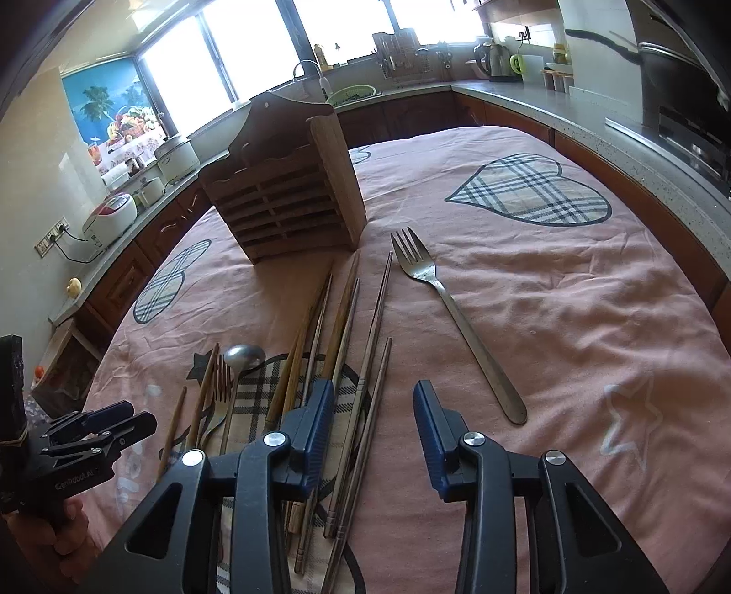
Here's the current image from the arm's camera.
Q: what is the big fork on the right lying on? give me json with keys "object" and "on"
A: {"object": "fork", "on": "pink tablecloth"}
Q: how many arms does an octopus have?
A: an octopus has eight arms.
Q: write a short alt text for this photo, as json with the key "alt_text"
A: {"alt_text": "robot grippers over a kitchen table with chopsticks, forks, a spoon and a wooden holder on a pink cloth"}
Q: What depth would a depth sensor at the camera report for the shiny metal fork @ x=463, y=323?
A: 0.186 m
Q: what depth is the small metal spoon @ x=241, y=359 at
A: 0.212 m
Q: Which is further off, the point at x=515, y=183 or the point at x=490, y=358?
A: The point at x=515, y=183
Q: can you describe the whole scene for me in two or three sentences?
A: a table with a pink cloth decorated with plaid hearts stands in a kitchen, with chopsticks, forks, a spoon and a brown wooden holder on it. dark gripper jaws reach in from the bottom and left edges. behind the table are counters with wooden cabinets, some appliances and bright windows.
